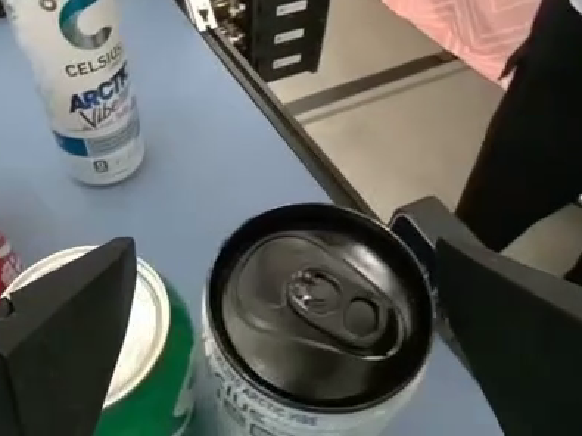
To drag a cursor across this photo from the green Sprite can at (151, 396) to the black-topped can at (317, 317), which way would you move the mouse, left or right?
right
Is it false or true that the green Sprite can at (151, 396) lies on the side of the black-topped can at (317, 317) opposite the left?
false
